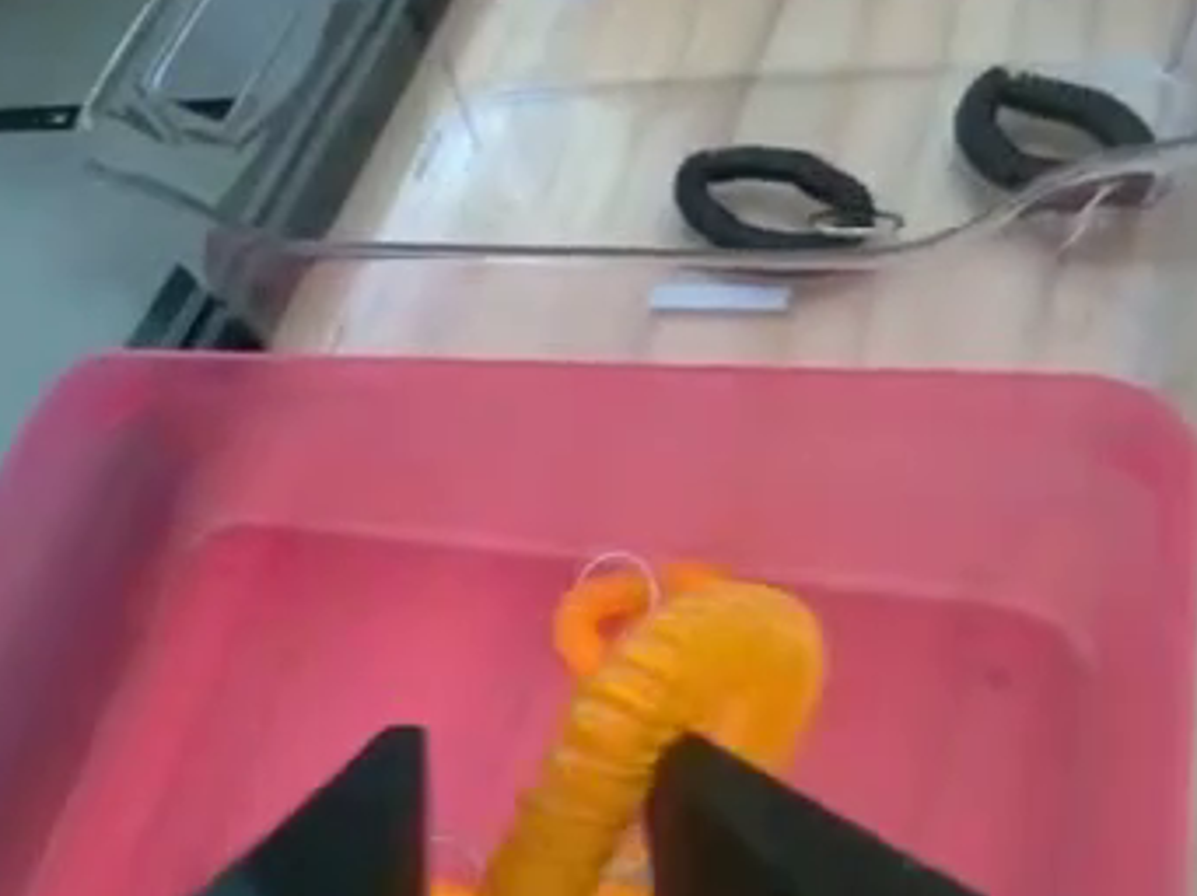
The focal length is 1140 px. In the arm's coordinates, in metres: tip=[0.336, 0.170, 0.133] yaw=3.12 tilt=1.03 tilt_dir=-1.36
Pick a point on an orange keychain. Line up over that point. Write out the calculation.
Orange keychain: at (614, 789)
Spot straight below the gripper: (562, 811)
Offset right in the image ≈ 0.005 m
Offset up in the image ≈ 0.001 m
Image right, in the arm's axes = (cos(yaw), sin(yaw)) = (cos(3.12), sin(3.12)) = (-1.000, 0.022)
Image up, in the arm's axes = (-sin(yaw), cos(yaw)) = (-0.022, -1.000)
Move = offset right · image right + offset up · image up = 0.005 · (-1.000, 0.022) + 0.001 · (-0.022, -1.000) = (-0.005, -0.001) m
Goal = tip + move = (0.336, 0.170) + (-0.005, -0.001) = (0.331, 0.169) m
Distance to move = √((-0.005)² + (-0.001)²) = 0.005 m
Lined up already (within 0.02 m)? 0.005 < 0.02, so yes
